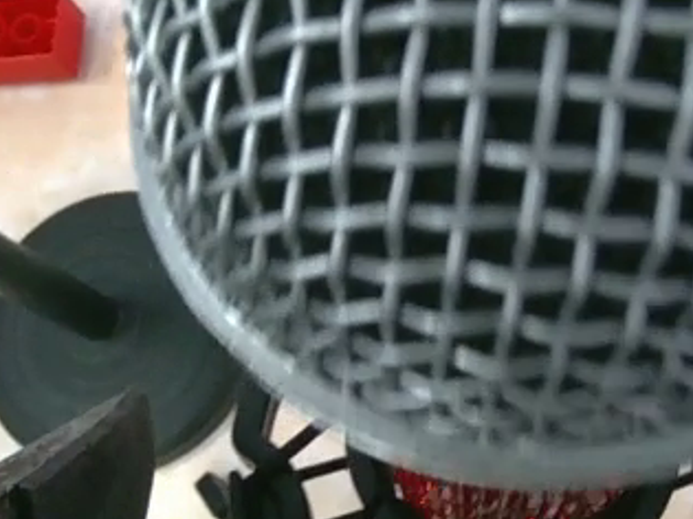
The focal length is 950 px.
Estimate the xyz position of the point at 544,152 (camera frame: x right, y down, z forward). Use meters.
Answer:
(0.014, -0.007, 0.065)

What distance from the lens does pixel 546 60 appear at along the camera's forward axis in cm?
6.4

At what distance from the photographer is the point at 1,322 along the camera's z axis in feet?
1.227

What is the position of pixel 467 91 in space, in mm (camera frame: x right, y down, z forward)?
(8, -12, 65)

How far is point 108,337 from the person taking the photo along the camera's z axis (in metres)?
0.358

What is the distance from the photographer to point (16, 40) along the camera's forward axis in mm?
411

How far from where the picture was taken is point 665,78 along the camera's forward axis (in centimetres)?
6.4

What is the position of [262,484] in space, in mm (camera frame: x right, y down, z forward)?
(-13, 37, 159)

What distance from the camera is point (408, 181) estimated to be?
67 millimetres

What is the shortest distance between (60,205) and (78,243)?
3.6cm

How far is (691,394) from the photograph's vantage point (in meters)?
0.073

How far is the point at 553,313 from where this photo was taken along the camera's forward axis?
6.9 cm

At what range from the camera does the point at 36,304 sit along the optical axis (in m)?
0.320
